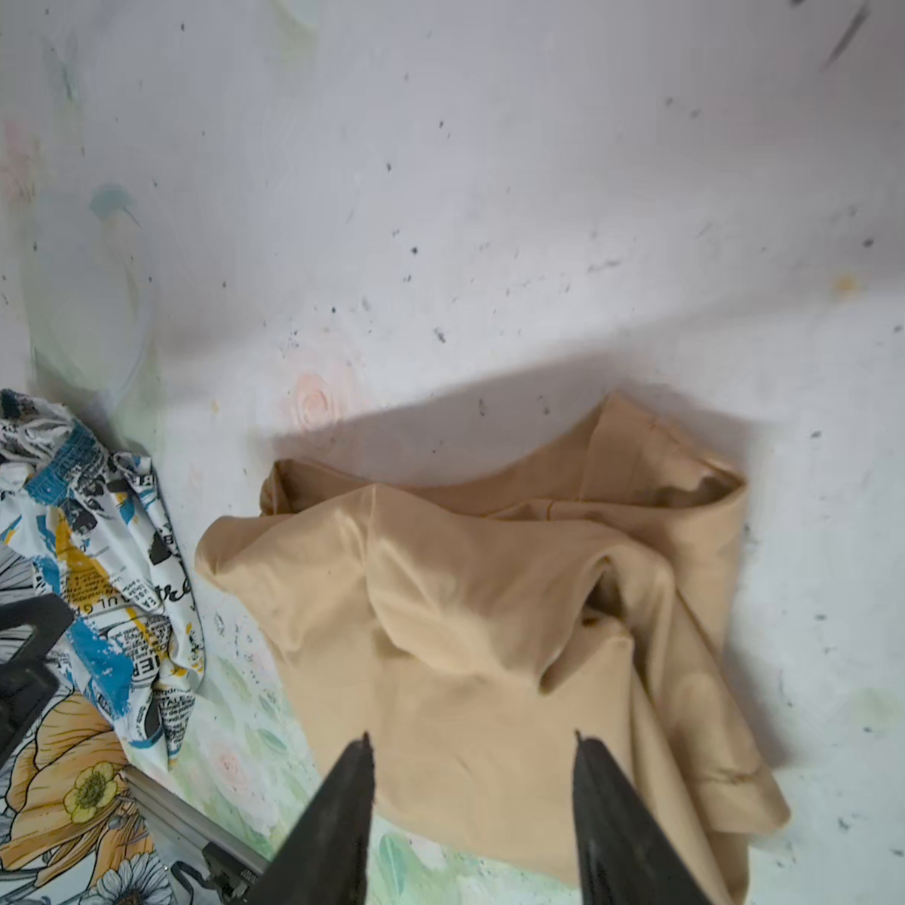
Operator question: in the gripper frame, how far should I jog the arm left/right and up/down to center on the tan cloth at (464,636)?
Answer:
Left: 0.1 cm, down: 2.3 cm
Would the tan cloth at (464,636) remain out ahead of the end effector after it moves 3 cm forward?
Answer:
Yes
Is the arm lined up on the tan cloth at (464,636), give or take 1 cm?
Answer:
No
